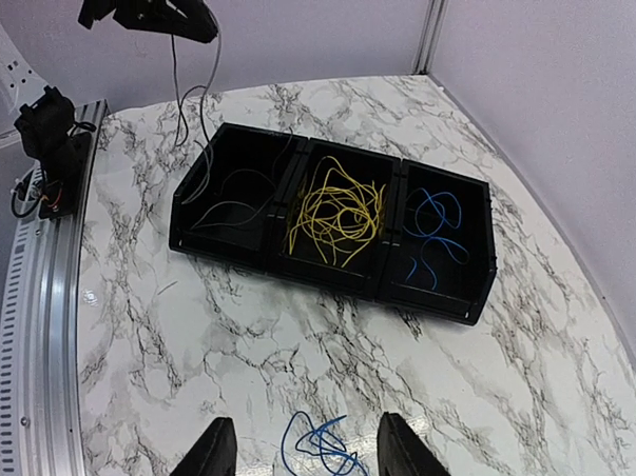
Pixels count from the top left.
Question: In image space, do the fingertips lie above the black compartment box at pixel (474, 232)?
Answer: No.

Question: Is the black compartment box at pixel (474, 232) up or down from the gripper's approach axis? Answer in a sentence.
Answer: To aim directly at the black compartment box at pixel (474, 232), the end effector must shift, in its own frame, down.

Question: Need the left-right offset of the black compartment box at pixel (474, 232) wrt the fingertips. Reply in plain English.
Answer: Roughly 8.3 inches right for the black compartment box at pixel (474, 232).

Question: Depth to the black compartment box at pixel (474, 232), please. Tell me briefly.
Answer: 16.4 inches from the camera.

